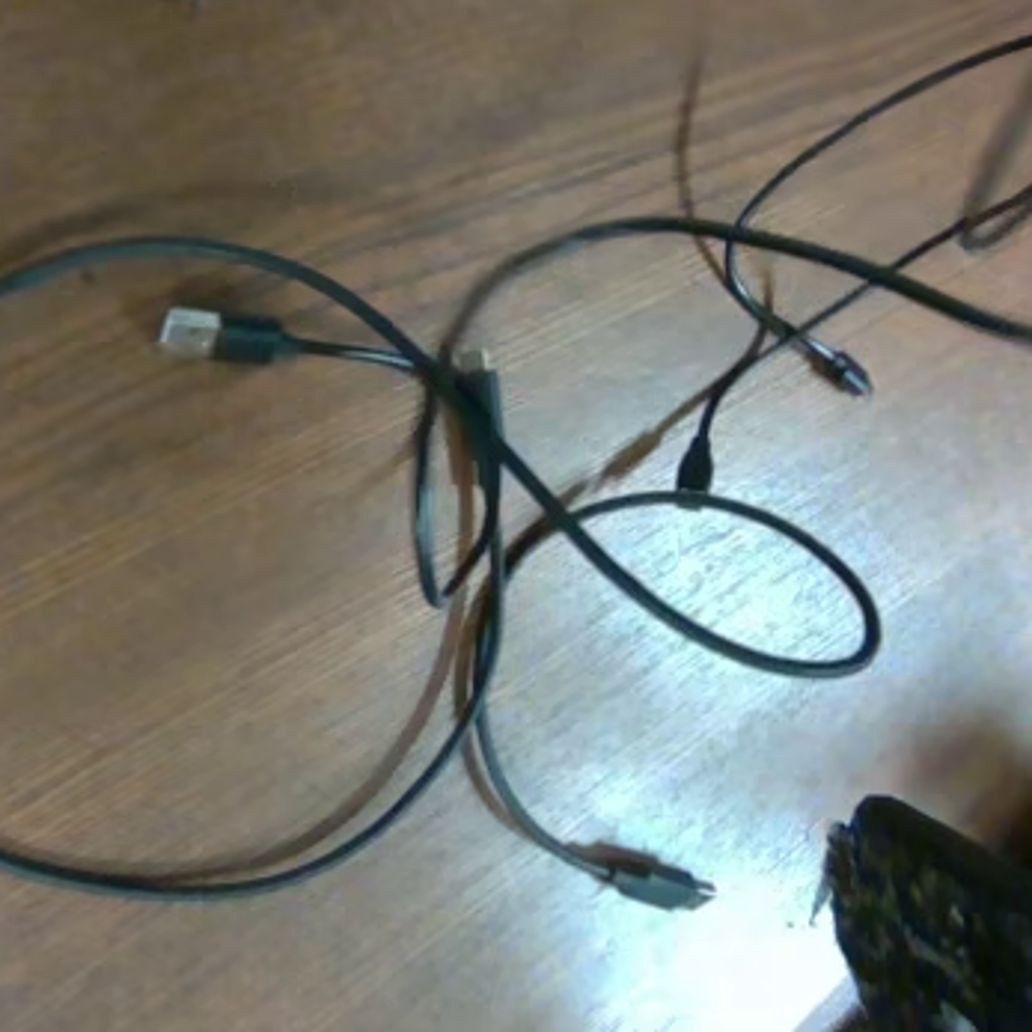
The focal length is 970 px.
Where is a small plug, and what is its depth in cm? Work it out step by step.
Pixel: (203, 334)
Edge pixels: (163, 329), (292, 347)
Apparent size = √((292 - 163)² + (347 - 329)²) = 130 px
True size ≈ 3.4 cm
Depth = focal length × true size / apparent size = 970 × 3.4 / 130 = 25.4 cm
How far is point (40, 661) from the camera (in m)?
0.236
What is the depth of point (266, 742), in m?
0.263
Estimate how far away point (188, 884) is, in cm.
25.5
